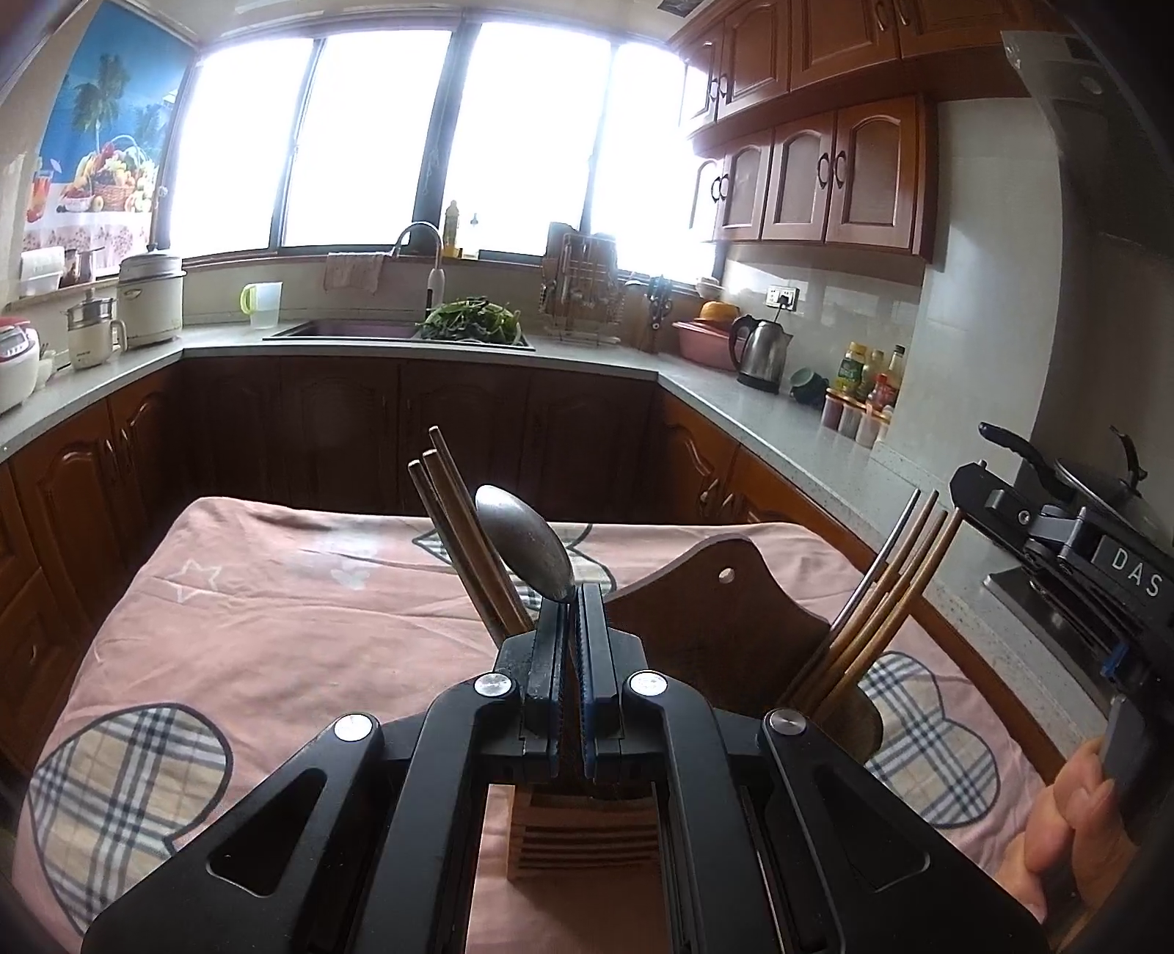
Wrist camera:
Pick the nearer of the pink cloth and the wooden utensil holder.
wooden utensil holder
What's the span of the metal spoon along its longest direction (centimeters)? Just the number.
3.6
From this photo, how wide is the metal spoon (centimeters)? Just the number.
1.4
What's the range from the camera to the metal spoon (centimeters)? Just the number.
10.6
